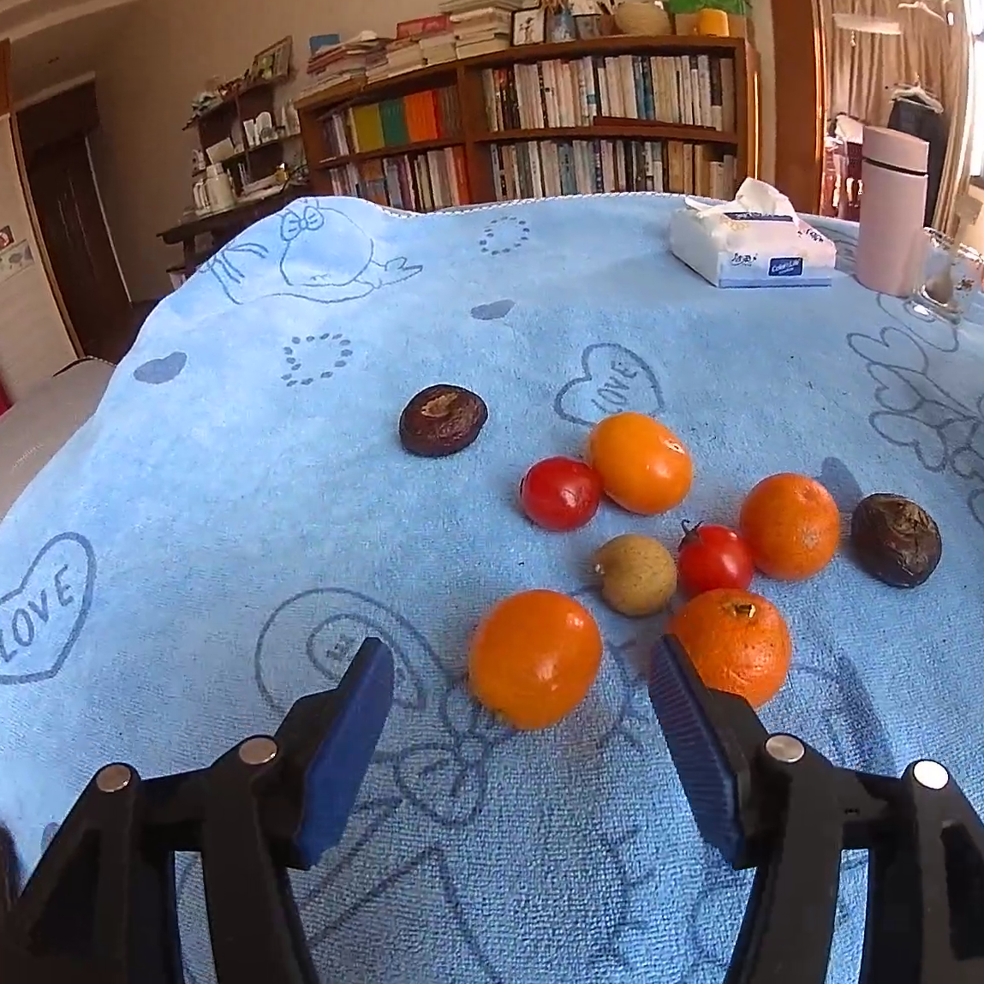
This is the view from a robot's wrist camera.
[request] To make the tissue pack's bounding box enclose the orange tomato at column 537, row 647 as well, do you extend it on the left or right side?
[reply] left
[request] Suppose the tissue pack slid a tiny bit right within the picture. Would its on-screen distance from the orange tomato at column 537, row 647 grow?
[reply] yes
[request] After a quarter turn clockwise of the image, which of the orange tomato at column 537, row 647 or the tissue pack lies closer to the left edge?
[reply] the orange tomato
[request] Pulled directly away from the camera, would the orange tomato at column 537, row 647 lead the way ahead of the tissue pack?
[reply] no
